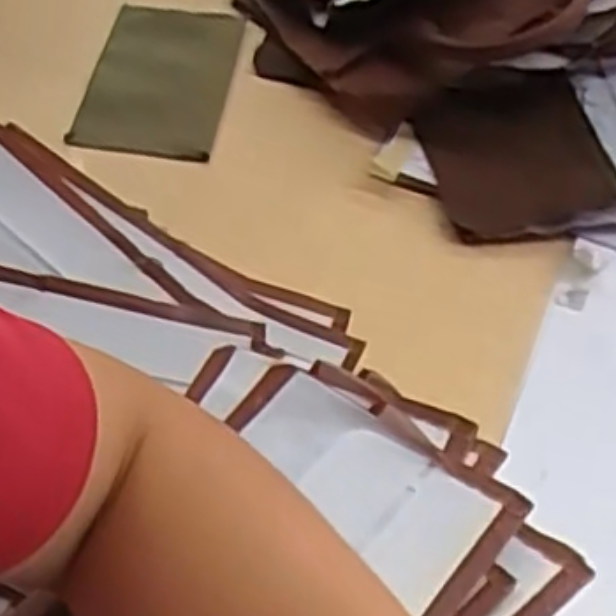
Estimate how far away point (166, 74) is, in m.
0.78
